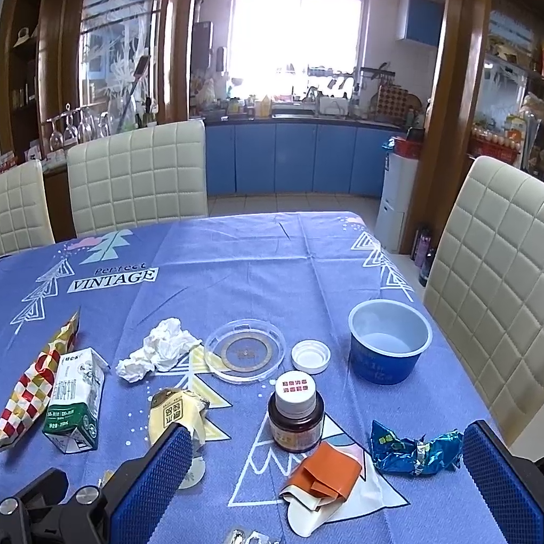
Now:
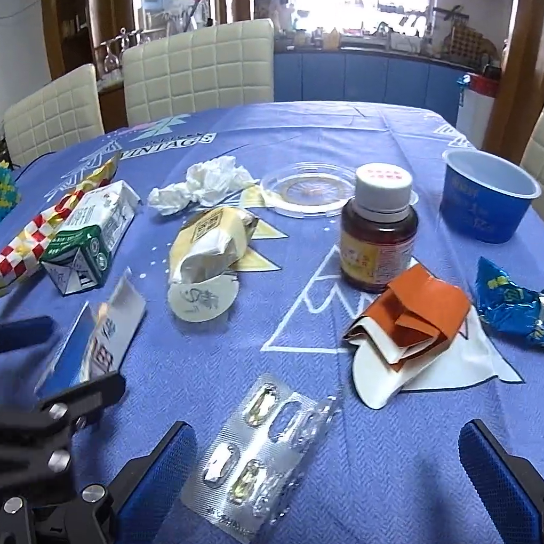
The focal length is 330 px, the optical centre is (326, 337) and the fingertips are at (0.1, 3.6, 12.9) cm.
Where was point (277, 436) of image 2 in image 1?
out of view
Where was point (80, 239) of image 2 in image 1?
[74, 419]
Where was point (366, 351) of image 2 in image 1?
[294, 504]
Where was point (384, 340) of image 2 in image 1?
[305, 496]
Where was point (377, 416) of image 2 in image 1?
[306, 541]
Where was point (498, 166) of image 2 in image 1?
[398, 311]
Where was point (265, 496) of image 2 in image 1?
out of view
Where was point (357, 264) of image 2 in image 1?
[283, 441]
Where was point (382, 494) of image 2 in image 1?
out of view
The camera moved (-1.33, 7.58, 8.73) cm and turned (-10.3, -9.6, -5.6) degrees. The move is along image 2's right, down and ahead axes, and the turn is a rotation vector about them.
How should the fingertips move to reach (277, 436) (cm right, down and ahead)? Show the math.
In image 1: out of view, so can't triangulate
Depth by eye: about 14.1 cm
Right of the camera: about -2.2 cm
Down from the camera: about 4.4 cm
Offset = (right, down, depth) - fingertips = (-2.2, 4.4, 14.1) - (0.1, 3.6, 12.9) = (-2.3, 0.8, 1.2) cm
Between the fingers? maybe
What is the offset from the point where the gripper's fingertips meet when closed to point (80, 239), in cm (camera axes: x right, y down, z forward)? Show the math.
In image 1: (74, 419)
Lens distortion: too large to triangulate
Depth by eye: about 17.3 cm
Right of the camera: about -17.0 cm
Down from the camera: about -6.8 cm
Offset = (right, down, depth) - fingertips = (-17.0, -6.8, 17.3) - (0.1, 3.6, 12.9) = (-17.1, -10.4, 4.4) cm
Between the fingers? no
